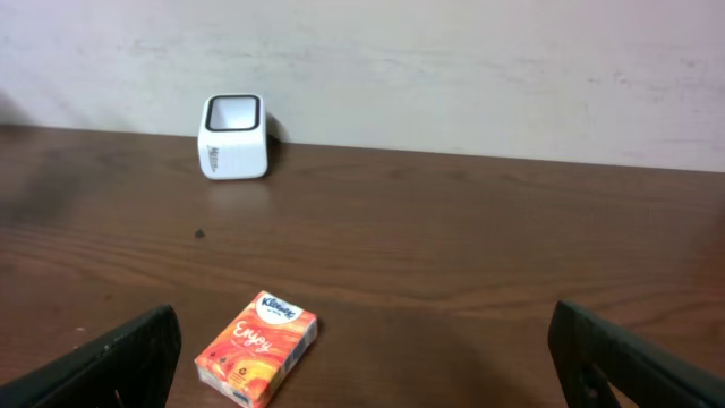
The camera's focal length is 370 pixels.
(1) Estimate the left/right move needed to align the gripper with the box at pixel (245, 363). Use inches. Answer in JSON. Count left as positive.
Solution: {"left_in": 3.0}
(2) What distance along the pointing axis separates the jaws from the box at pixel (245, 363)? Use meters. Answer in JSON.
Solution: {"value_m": 0.104}
